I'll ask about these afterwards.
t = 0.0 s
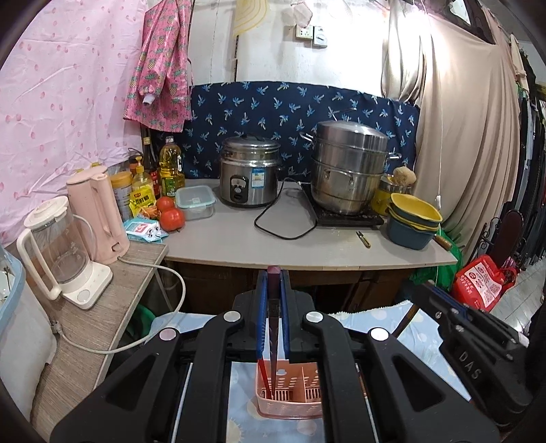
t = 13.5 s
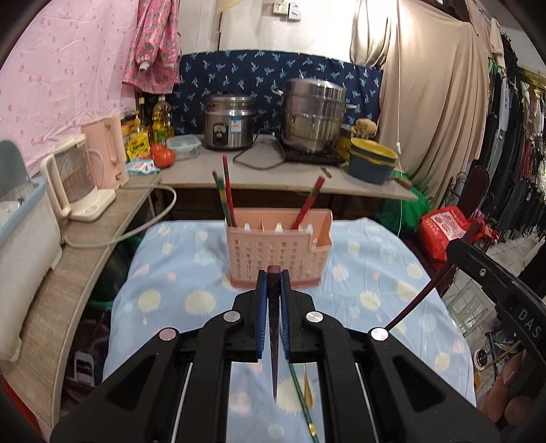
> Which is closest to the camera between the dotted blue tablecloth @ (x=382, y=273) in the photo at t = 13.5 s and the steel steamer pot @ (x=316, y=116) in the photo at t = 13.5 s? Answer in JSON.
{"estimate": "dotted blue tablecloth"}
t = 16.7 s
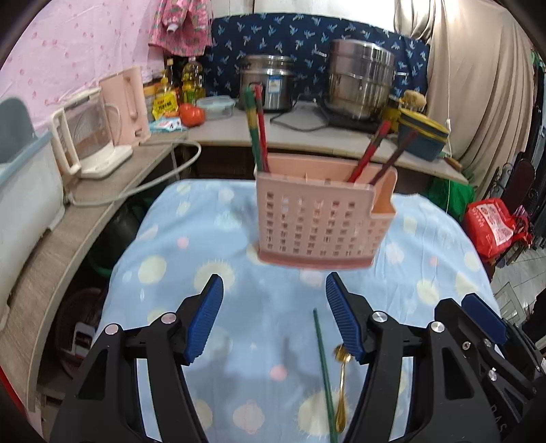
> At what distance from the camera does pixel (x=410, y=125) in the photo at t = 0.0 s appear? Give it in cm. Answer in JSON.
{"estimate_cm": 84.3}
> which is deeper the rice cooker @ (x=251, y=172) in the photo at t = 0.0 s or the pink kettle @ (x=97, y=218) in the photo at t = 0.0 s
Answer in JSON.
{"estimate": "rice cooker"}
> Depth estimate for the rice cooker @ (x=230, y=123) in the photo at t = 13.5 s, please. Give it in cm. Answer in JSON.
{"estimate_cm": 83.2}
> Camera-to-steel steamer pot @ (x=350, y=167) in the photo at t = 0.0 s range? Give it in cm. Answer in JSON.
{"estimate_cm": 64.9}
